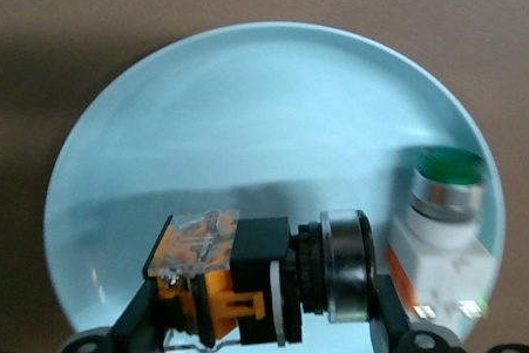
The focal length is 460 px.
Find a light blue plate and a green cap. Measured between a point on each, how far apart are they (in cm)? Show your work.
Light blue plate: at (263, 119), depth: about 18.3 cm
Green cap: at (442, 164), depth: about 17.3 cm
Offset in the image plane: about 7.1 cm
Depth offset = 18.3 - 17.3 = 1.0 cm
Total distance = sqrt(offset in the image plane^2 + depth offset^2) = sqrt(7.1^2 + 1.0^2) = 7.2 cm
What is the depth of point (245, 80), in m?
0.177
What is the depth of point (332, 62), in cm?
17.5
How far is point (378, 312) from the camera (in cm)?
13.2
